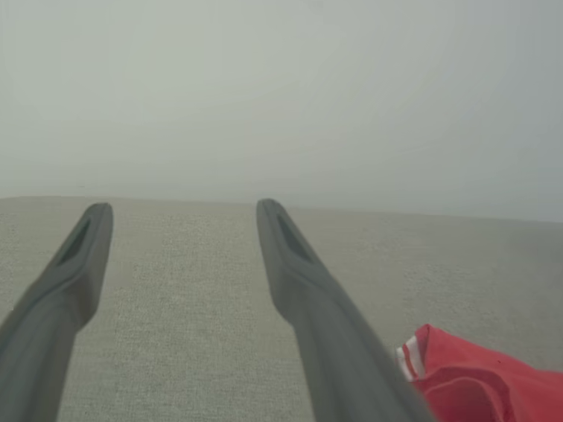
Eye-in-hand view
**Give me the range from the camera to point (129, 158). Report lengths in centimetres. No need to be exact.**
Somewhere near 60 centimetres.

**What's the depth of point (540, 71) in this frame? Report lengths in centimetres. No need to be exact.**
Around 64 centimetres.

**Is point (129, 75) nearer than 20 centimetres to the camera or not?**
Nope.

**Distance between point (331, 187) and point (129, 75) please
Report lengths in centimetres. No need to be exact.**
Somewhere around 40 centimetres.

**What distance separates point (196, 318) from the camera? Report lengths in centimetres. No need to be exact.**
Looks like 30 centimetres.

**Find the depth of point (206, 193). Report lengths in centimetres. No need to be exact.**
Maybe 66 centimetres.

